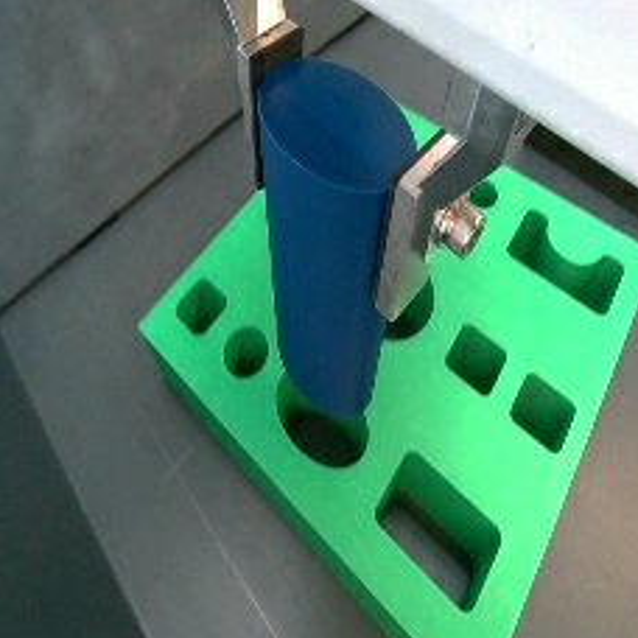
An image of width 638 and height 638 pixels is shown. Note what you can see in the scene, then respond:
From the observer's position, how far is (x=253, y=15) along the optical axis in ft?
0.447

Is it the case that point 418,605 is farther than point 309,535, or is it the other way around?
point 309,535

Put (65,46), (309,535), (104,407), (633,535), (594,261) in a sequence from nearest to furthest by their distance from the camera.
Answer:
1. (309,535)
2. (633,535)
3. (594,261)
4. (104,407)
5. (65,46)

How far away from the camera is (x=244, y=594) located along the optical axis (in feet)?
0.808

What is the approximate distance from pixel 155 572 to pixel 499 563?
0.187m

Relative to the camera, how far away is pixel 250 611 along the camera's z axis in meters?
0.242

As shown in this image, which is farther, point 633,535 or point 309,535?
point 633,535

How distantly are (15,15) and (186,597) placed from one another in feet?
1.127

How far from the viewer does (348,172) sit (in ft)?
0.394

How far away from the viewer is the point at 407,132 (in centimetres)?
13.2

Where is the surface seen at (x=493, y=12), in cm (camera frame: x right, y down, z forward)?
(2.8, -3.7, 7.0)

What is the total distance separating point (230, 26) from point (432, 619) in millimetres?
195

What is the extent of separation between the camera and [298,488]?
0.221 meters

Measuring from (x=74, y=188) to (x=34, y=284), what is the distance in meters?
0.066

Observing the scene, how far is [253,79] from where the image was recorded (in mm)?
139

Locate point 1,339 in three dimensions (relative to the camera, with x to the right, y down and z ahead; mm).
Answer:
(-242, 12, 322)

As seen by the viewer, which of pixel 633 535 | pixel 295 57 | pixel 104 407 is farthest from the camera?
pixel 104 407

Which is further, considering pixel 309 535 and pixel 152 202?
pixel 152 202

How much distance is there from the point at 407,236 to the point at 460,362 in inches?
7.19

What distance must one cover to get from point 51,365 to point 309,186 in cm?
27.8

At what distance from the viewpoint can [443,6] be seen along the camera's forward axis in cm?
7.4

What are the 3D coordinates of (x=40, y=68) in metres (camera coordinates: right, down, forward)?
(-0.221, -0.149, 0.334)

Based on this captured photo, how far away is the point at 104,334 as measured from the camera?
32.3 centimetres
